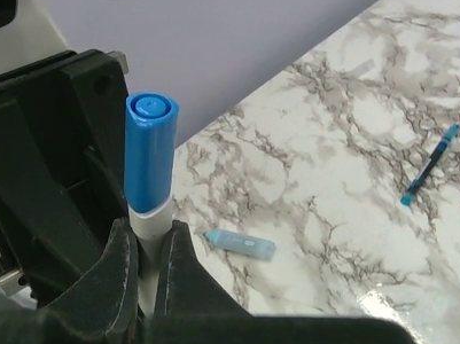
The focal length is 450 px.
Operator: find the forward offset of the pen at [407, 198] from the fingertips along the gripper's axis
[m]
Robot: 0.206
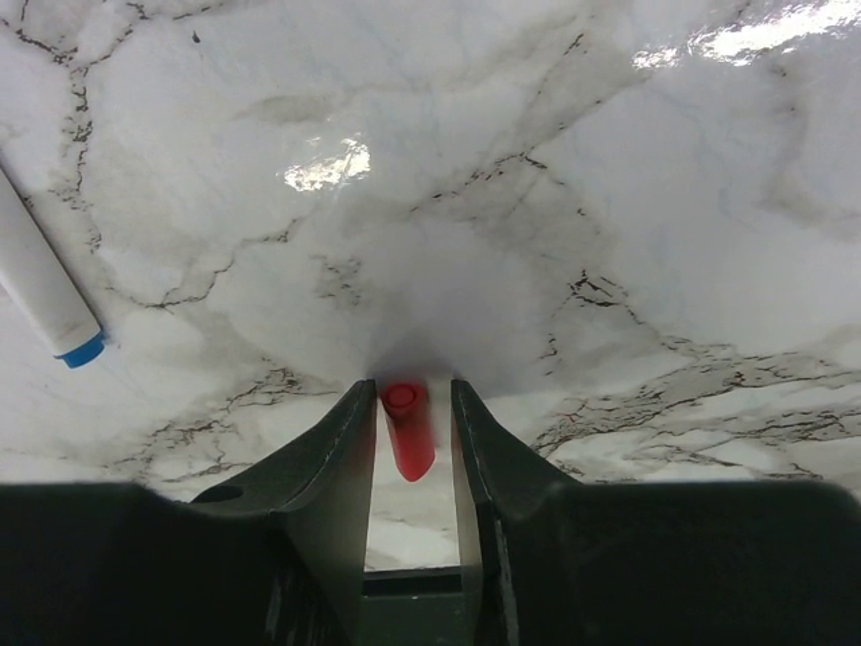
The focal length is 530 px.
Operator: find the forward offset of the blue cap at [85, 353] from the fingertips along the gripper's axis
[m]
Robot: 0.006
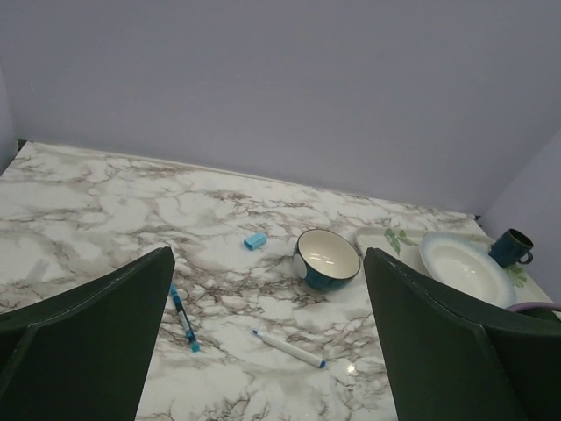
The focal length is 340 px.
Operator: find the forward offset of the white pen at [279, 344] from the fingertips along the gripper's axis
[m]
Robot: 0.089
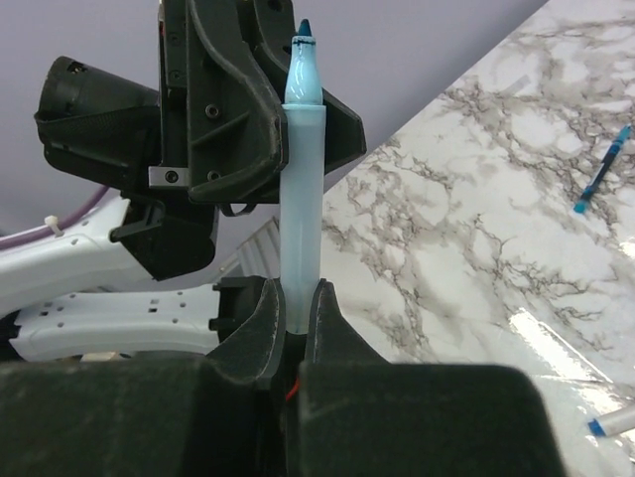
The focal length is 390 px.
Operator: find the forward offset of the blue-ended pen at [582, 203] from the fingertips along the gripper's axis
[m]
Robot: 0.202
